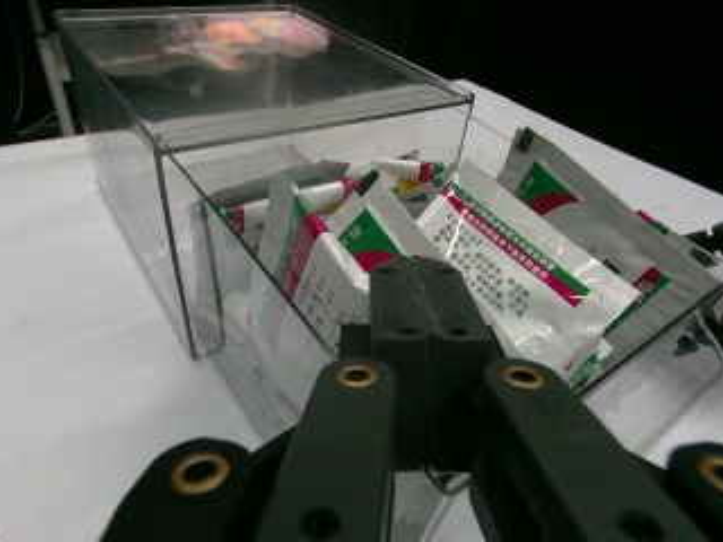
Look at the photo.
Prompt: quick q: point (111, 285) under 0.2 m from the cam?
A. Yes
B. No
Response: B

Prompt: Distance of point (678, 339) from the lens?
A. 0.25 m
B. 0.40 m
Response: A

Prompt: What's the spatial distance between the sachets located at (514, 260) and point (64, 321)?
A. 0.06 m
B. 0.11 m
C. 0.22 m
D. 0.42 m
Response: C

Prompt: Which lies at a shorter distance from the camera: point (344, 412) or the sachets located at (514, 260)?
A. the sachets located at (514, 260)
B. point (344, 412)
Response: B

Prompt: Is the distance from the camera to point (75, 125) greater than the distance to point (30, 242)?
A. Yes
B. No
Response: A

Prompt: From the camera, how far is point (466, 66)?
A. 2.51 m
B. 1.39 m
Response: B

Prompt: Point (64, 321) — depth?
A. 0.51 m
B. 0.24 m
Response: B

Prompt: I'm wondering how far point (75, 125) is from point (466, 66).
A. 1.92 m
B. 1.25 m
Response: B

